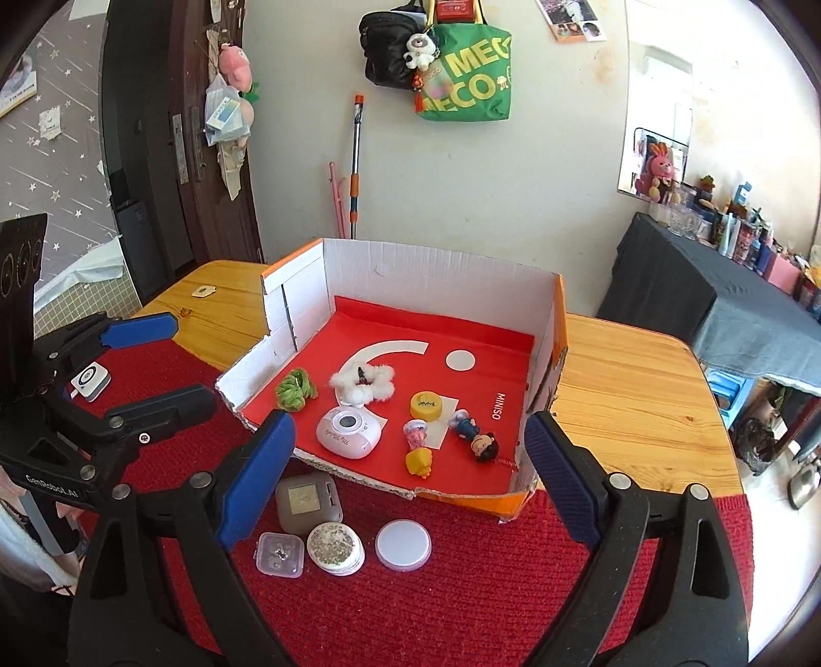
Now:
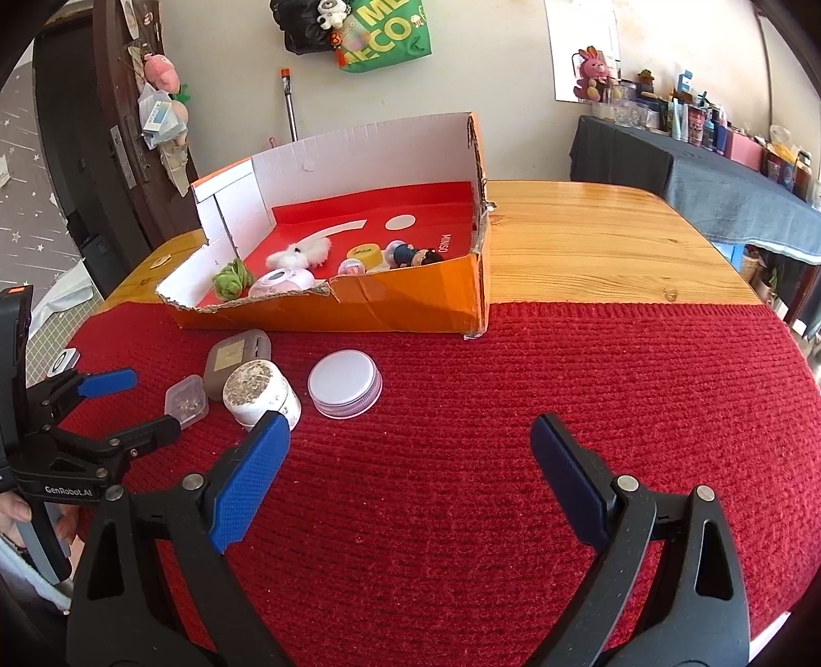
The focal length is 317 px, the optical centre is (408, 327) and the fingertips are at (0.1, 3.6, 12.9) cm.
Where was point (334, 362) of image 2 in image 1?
[397, 529]
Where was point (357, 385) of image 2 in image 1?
[415, 556]
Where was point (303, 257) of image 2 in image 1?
[369, 393]
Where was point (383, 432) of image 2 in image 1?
[428, 588]
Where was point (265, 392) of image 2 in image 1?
[348, 558]
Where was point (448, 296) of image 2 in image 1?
[498, 508]
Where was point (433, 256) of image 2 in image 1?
[492, 448]
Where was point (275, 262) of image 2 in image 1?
[341, 388]
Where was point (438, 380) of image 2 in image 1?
[473, 555]
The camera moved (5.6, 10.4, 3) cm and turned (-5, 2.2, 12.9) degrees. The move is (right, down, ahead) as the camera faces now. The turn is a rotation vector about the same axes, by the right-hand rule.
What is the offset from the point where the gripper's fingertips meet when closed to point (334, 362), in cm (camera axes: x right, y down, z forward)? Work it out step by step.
Same point in image 1: (397, 529)
Lens distortion: too large to triangulate
Depth ≈ 17.0 cm
Right of the camera = (x - centre x) × depth / focal length = (334 - 408) × 17.0 / 317 = -4.0 cm
Down from the camera = (y - centre y) × depth / focal length = (362 - 327) × 17.0 / 317 = 1.9 cm
From the fingertips = (right, down, depth) - fingertips = (-4.0, 1.9, 17.0) - (0.1, 3.6, 12.9) = (-4.1, -1.7, 4.1) cm
Would closing now pinch that exact spot? no
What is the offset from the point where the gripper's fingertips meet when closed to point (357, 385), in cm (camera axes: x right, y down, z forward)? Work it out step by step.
Same point in image 1: (415, 556)
Lens distortion: too large to triangulate
Depth ≈ 15.5 cm
Right of the camera = (x - centre x) × depth / focal length = (357 - 408) × 15.5 / 317 = -2.5 cm
Down from the camera = (y - centre y) × depth / focal length = (385 - 327) × 15.5 / 317 = 2.8 cm
From the fingertips = (right, down, depth) - fingertips = (-2.5, 2.8, 15.5) - (0.1, 3.6, 12.9) = (-2.6, -0.8, 2.6) cm
Would closing now pinch that exact spot? no
